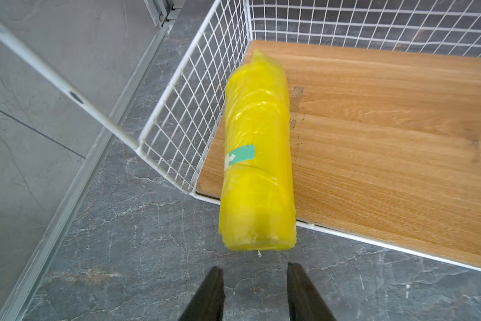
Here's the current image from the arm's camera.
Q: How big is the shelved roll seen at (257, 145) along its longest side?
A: roughly 13.4 centimeters
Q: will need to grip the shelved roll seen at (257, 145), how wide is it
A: roughly 4.4 centimeters
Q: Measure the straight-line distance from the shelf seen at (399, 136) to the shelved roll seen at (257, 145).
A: roughly 13.6 centimeters
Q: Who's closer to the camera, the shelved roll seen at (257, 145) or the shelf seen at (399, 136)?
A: the shelved roll
